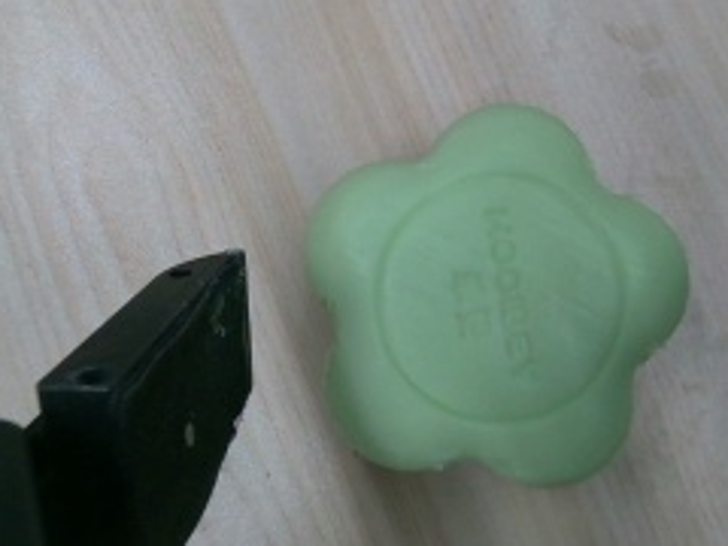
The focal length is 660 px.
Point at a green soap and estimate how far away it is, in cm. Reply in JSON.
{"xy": [498, 277], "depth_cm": 10.2}
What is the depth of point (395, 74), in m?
0.140
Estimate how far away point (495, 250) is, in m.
0.102
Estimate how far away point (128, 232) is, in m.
0.135
